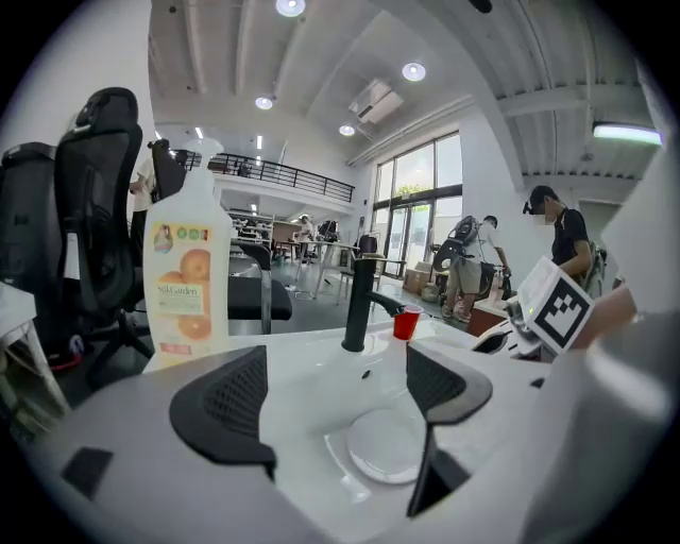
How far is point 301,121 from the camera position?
4668 millimetres

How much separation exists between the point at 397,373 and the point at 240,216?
586.8cm

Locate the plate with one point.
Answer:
(388, 446)

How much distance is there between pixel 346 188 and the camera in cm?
664.7

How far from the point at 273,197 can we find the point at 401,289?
5093 mm

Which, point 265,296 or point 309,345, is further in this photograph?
point 265,296

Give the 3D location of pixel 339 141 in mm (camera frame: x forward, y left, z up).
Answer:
(5821, -82, 5462)

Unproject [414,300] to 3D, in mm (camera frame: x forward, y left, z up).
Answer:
(2884, -1487, -598)

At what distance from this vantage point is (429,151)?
151.37 inches

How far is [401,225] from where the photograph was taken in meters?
4.92

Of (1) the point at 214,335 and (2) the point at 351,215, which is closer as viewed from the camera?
(1) the point at 214,335

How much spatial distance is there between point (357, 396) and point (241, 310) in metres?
0.43

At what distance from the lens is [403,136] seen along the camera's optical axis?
4.05 m

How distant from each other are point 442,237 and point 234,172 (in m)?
6.75

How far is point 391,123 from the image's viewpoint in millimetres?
4223

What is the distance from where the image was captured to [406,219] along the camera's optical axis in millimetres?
4713

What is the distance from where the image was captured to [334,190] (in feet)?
20.96

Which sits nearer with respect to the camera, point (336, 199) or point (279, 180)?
point (279, 180)
